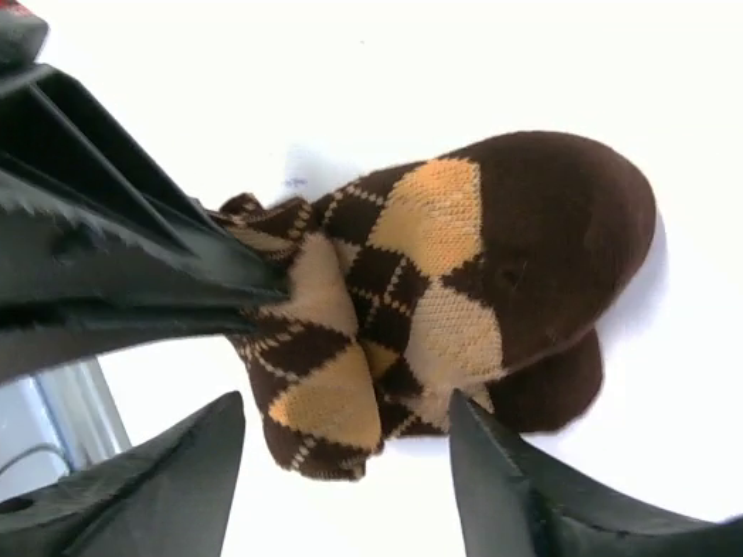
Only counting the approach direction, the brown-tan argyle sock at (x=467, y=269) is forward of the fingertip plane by 2.3 centimeters.
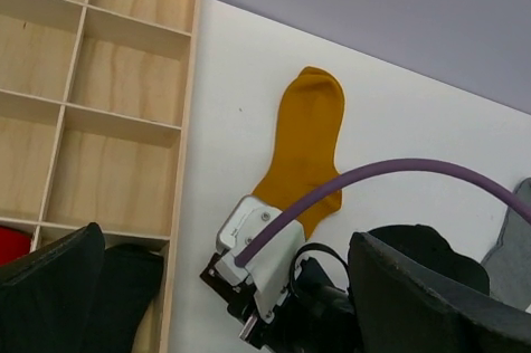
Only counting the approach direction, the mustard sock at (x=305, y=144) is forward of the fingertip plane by 29.0 centimeters.
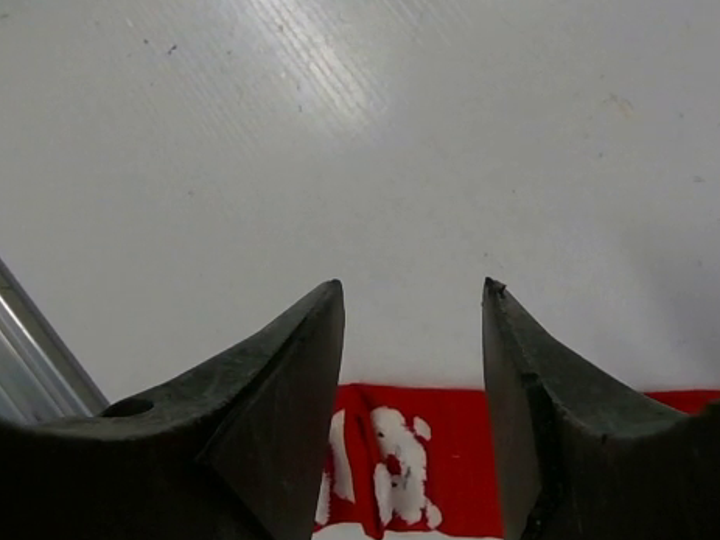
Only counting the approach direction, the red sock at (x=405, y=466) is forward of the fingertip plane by 2.4 centimeters.
